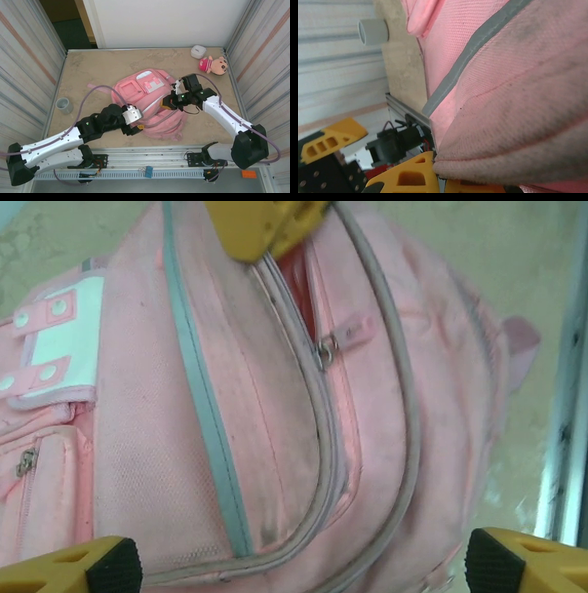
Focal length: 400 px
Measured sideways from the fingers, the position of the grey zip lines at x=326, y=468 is 10 mm right.
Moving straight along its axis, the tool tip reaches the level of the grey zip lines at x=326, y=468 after 52 mm.
